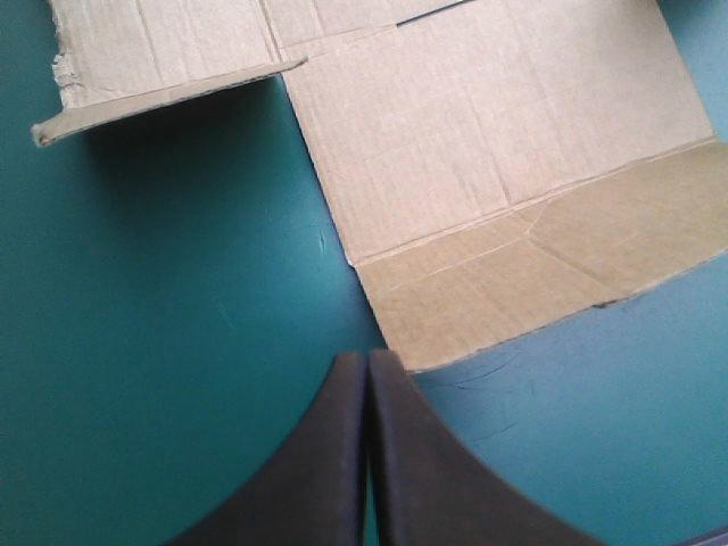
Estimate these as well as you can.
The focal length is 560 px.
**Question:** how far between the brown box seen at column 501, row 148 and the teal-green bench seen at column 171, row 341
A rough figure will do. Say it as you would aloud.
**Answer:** Seven inches.

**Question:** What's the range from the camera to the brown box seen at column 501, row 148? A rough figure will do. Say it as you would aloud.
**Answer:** Ten inches.

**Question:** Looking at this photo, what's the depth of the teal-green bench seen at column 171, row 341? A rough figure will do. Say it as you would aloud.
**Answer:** Nine inches.

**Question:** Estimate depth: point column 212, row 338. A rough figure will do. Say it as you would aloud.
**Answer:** Nine inches.

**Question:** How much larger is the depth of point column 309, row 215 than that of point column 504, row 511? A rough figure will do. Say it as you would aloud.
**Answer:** Seven inches.

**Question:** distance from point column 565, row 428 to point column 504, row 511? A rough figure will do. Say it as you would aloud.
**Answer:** Seven inches.

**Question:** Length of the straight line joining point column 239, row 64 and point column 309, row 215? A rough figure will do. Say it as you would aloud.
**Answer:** Three inches.

